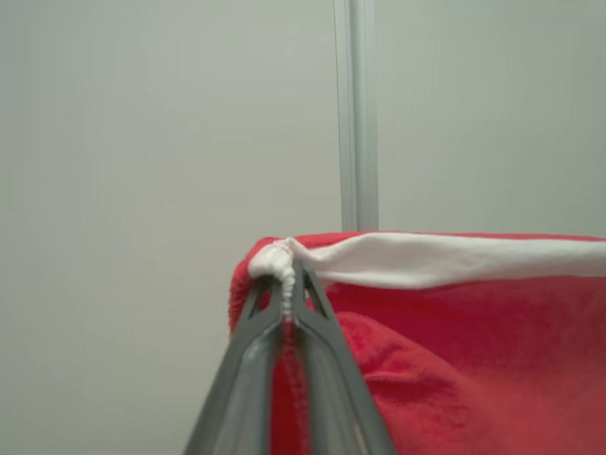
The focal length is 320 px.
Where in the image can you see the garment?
(498, 364)

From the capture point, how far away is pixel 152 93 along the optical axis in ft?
1.292

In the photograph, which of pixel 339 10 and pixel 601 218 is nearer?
pixel 339 10

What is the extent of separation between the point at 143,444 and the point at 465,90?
69.4 centimetres

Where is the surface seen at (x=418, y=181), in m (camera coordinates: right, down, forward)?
(0.178, -0.071, 0.507)

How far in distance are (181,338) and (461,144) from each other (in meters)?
0.511

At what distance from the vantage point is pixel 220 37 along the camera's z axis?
16.29 inches

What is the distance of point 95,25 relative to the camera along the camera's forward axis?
35.7 centimetres

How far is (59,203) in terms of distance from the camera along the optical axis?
360 millimetres

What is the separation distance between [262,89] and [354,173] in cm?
17.6

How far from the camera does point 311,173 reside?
48.6cm

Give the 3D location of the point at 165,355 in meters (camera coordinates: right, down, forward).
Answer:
(-0.179, 0.167, 0.408)

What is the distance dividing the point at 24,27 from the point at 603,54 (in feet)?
3.098

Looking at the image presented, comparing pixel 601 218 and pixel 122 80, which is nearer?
pixel 122 80

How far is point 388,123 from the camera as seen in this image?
48.7cm

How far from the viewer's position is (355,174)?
498 mm

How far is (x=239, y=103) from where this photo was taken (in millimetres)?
435
